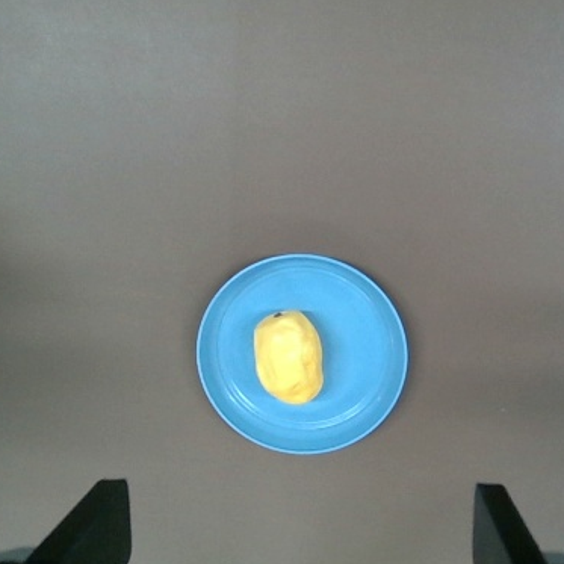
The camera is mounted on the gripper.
* **axial distance tip to the plate at pixel [353, 315]:** 0.394 m
* **the plate at pixel [353, 315] L/R:** Right
